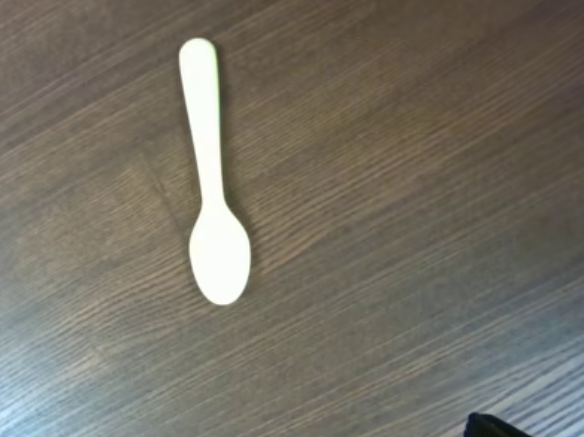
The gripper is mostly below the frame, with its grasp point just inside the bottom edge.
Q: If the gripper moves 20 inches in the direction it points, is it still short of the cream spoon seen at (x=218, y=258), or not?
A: No
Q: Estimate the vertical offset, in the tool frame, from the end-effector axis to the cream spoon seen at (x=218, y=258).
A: 1.6 inches down
